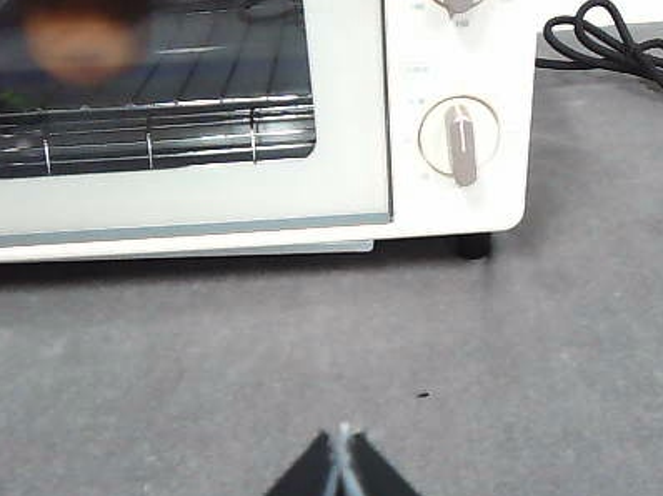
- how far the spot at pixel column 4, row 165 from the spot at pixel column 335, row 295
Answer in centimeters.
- 17.0 centimeters
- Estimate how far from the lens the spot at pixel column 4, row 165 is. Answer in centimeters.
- 36.3 centimeters
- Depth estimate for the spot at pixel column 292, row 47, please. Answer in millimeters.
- 334 millimeters
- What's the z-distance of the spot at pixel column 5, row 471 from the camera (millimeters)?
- 288 millimeters
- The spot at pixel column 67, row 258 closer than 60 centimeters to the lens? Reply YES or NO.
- YES
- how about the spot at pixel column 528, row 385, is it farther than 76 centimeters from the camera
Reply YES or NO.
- NO
